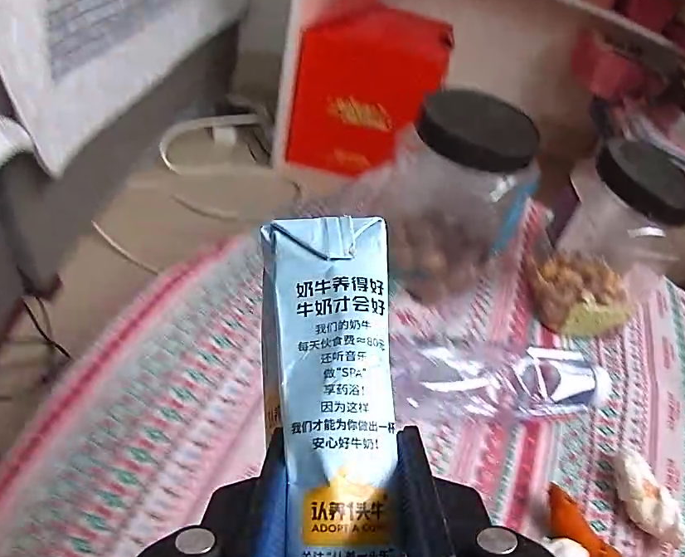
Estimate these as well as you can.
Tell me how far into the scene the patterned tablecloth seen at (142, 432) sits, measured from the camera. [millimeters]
Estimated at 317 millimeters.
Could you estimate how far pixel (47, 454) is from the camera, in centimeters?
Somewhere near 29 centimeters.
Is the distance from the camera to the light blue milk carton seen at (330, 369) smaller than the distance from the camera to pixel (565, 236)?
yes
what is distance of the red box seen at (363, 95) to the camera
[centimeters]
Depth: 91 centimeters.
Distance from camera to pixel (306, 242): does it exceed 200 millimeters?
no
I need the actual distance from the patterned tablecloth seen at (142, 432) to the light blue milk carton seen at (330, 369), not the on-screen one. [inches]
I get 10 inches.
